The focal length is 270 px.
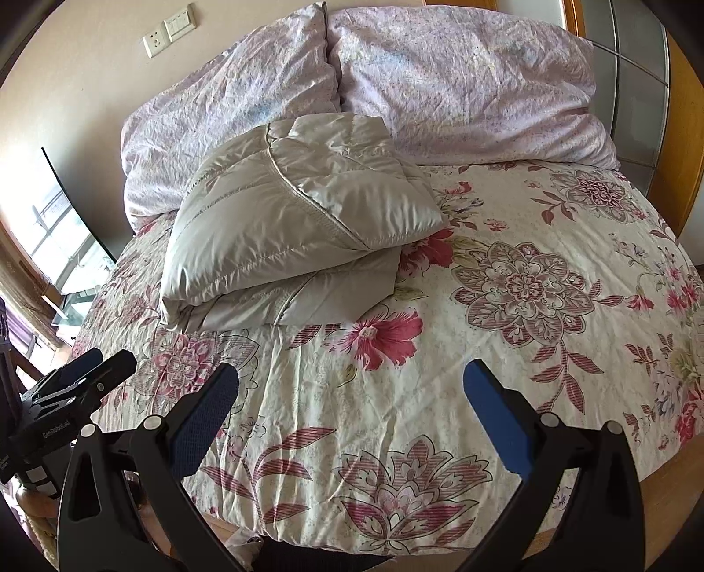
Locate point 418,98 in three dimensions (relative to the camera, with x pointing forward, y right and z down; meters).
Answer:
(0.359, 0.111, -0.308)

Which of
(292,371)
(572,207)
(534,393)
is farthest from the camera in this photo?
(572,207)

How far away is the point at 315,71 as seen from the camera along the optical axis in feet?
1.20

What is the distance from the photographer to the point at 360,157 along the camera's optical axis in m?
0.25

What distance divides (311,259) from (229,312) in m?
0.10

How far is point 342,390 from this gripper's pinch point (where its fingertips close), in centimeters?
9.0

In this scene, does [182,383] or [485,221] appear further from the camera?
[485,221]

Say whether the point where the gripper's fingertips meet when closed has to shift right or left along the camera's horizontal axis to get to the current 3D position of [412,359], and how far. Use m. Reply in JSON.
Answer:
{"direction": "right", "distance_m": 0.048}

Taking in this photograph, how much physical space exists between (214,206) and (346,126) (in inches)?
7.11

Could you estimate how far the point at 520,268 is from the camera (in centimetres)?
24.2

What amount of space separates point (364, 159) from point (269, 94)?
0.30m

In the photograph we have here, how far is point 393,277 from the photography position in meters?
0.25

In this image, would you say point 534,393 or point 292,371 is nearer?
point 534,393

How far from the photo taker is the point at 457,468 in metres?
0.15

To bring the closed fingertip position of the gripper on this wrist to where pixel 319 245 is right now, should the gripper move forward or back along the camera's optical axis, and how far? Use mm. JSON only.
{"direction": "forward", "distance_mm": 77}

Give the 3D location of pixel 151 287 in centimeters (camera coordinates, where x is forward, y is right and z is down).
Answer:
(36.7, -33.8, 0.3)

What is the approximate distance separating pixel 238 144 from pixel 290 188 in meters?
0.17

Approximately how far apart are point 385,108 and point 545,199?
292 millimetres

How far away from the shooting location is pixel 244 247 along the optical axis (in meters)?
0.20

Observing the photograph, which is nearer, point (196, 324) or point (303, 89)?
point (196, 324)

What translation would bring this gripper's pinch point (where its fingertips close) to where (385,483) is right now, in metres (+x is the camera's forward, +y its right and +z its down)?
(0.024, 0.023, 0.103)

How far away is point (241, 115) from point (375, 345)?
1.550ft

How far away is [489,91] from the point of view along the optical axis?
31.3cm

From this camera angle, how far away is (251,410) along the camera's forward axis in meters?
0.21

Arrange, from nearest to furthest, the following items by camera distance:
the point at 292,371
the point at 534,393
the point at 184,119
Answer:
1. the point at 534,393
2. the point at 292,371
3. the point at 184,119

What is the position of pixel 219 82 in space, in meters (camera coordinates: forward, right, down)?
(0.376, -0.260, -0.401)

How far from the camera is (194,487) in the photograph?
0.531 ft
